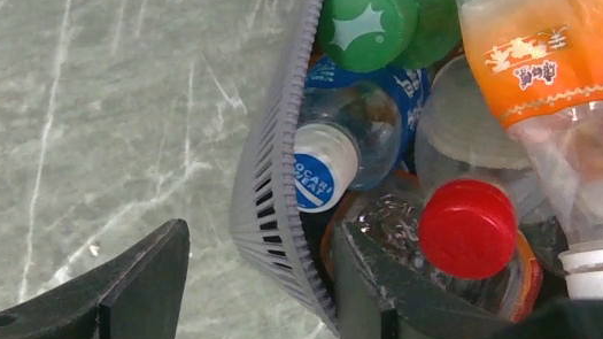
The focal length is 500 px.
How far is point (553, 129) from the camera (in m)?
0.139
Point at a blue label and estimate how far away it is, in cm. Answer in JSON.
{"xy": [311, 175], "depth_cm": 19.3}
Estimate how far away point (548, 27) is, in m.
0.133
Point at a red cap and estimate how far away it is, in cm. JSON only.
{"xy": [468, 224], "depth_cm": 16.6}
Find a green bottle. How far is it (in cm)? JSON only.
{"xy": [389, 14], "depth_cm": 15.6}
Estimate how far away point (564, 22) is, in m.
0.130
